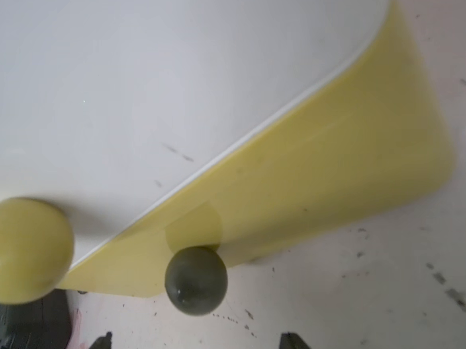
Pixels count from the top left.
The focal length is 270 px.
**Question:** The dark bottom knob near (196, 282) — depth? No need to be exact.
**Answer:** The distance between the lens and the dark bottom knob near (196, 282) is 110 mm.

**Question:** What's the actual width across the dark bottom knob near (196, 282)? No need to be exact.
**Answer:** The true width of the dark bottom knob near (196, 282) is 27 mm.

